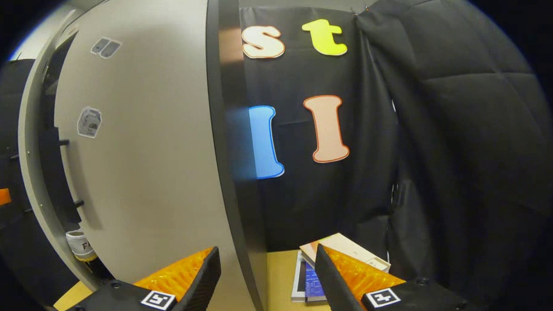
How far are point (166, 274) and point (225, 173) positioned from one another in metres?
0.14

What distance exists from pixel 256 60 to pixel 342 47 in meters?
0.46

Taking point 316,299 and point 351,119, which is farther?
point 351,119

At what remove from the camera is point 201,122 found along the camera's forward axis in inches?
7.94

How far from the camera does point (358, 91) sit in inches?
32.39

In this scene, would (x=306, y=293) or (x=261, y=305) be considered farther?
(x=306, y=293)

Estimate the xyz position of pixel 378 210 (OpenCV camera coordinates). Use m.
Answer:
(0.479, 0.279, 0.775)

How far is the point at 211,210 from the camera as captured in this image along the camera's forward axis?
21.7 cm

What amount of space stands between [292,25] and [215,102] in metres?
0.91

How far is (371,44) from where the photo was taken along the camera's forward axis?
2.580ft

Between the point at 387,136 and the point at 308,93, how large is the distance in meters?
0.41

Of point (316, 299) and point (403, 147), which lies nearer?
point (316, 299)

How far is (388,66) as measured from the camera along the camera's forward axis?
2.316 ft

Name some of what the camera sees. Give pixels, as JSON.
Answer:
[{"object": "white shoe", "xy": [80, 245]}]

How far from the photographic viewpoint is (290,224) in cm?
72.9

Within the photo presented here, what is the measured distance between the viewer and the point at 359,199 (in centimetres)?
80.9

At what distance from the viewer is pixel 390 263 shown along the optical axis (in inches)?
26.14

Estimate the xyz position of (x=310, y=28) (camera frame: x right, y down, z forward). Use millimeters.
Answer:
(188, -756, 792)
